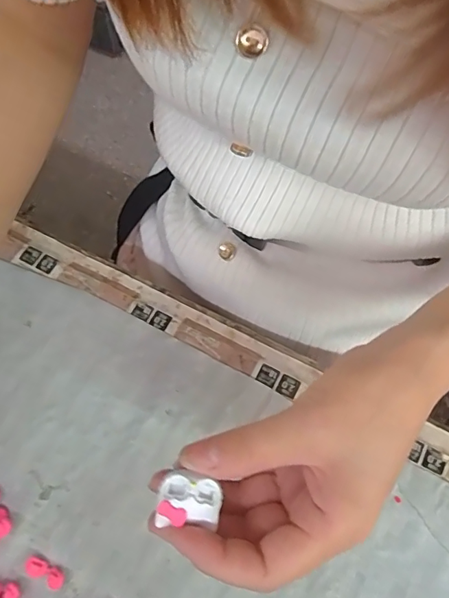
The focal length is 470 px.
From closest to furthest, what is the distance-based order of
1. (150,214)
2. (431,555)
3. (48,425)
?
(431,555), (48,425), (150,214)

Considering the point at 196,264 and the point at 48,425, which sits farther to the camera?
the point at 196,264

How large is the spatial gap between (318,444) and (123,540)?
0.515 ft

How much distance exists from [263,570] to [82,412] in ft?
0.545

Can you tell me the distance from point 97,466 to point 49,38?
289 mm

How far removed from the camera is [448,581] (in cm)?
25.9

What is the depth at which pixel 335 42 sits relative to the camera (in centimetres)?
17.6

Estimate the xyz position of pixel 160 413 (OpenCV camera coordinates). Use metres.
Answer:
(-0.041, 0.073, 0.298)

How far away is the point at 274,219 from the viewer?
28.8cm

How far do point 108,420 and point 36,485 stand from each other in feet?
0.181

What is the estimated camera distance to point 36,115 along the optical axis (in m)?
0.317

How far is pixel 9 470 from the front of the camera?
28.5 centimetres

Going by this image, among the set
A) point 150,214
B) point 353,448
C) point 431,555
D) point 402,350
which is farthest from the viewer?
point 150,214

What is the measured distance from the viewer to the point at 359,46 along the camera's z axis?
173 mm

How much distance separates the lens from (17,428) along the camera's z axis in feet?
0.971

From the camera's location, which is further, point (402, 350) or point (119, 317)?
point (119, 317)

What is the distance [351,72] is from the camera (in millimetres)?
177

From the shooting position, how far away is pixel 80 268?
13.51 inches

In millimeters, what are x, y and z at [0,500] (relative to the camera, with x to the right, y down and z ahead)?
(-132, 119, 277)

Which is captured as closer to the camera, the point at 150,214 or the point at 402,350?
the point at 402,350

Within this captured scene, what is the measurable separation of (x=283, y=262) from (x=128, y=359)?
12.6 cm

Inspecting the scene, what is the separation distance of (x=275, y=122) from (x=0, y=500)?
0.261m

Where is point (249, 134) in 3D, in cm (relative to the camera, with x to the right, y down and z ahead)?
(1.3, -8.4, 23.9)
